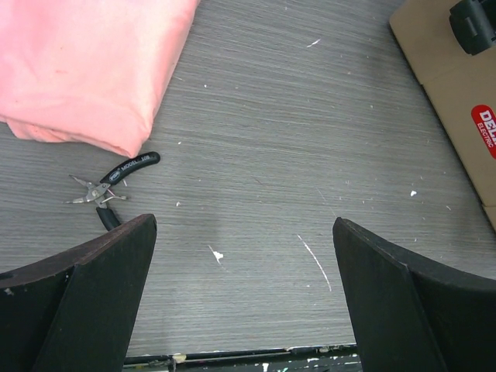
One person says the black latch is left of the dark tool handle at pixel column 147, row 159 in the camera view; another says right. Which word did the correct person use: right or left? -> right
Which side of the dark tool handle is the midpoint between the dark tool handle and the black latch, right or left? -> right
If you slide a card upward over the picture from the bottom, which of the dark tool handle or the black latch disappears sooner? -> the dark tool handle
